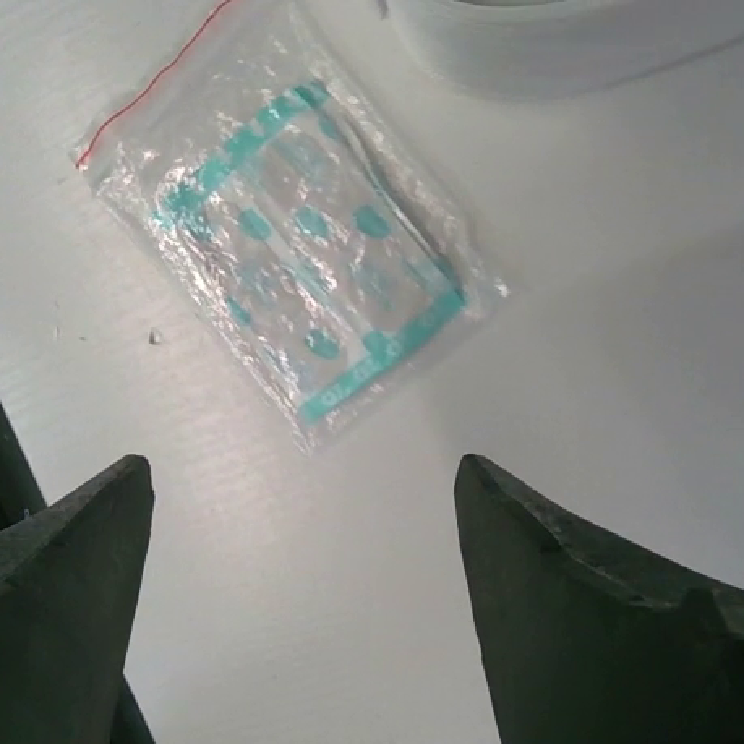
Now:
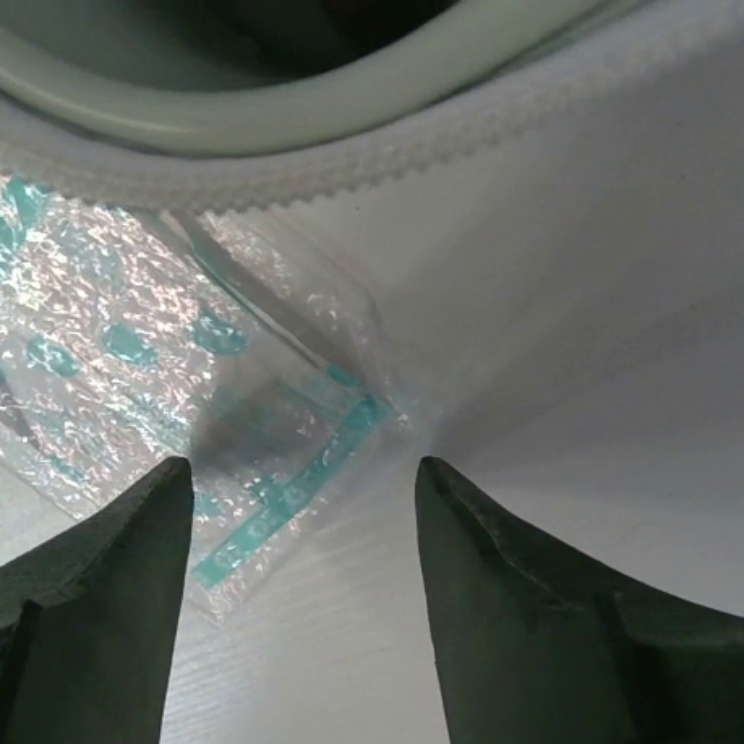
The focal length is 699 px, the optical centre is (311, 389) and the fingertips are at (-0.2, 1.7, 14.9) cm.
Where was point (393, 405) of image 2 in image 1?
[474, 293]
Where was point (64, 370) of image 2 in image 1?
[260, 234]
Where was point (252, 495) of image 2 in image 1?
[363, 344]
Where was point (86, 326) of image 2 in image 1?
[286, 205]
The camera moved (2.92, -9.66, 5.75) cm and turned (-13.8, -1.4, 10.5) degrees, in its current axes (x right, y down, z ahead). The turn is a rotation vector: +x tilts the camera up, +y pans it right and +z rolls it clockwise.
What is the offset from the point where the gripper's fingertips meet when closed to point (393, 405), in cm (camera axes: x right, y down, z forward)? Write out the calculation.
In image 1: (474, 293)
Lens distortion: small
Without the rotation = (474, 293) rotated by (13.8, 1.4, -10.5) degrees = (466, 79)
Disparity in y = 79 - 405 = -326 px
Pixels from centre = 79 - 389 = -310 px
Depth = (focal length * move down - pixels from centre * move ahead) / disparity = (699 * (-9.66) - (-310) * 5.75) / (-326) = (-6752.34 - (-1782.5)) / (-326) = -4969.84 / (-326) = 15.2 cm
Right of the camera = (x - centre x) * depth / focal length = (393 - 311) * 15.2 / 699 = 1.8 cm
Down from the camera = (y - centre y) * depth / focal length = (405 - 389) * 15.2 / 699 = 0.3 cm
Offset = (right, down, depth) - fingertips = (1.8, 0.3, 15.2) - (-0.2, 1.7, 14.9) = (2.0, -1.4, 0.3) cm
Is that point where the fingertips would close? maybe
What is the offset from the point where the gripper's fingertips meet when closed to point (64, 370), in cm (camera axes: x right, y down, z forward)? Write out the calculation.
In image 1: (260, 234)
Lens distortion: small
Without the rotation = (260, 234) rotated by (13.8, 1.4, -10.5) degrees = (227, 57)
Disparity in y = 57 - 370 = -313 px
Pixels from centre = 57 - 389 = -332 px
Depth = (focal length * move down - pixels from centre * move ahead) / disparity = (699 * (-9.66) - (-332) * 5.75) / (-313) = (-6752.34 - (-1909)) / (-313) = -4843.34 / (-313) = 15.5 cm
Right of the camera = (x - centre x) * depth / focal length = (64 - 311) * 15.5 / 699 = -5.5 cm
Down from the camera = (y - centre y) * depth / focal length = (370 - 389) * 15.5 / 699 = -0.4 cm
Offset = (right, down, depth) - fingertips = (-5.5, -0.4, 15.5) - (-0.2, 1.7, 14.9) = (-5.3, -2.1, 0.6) cm
Is that point where the fingertips would close? no
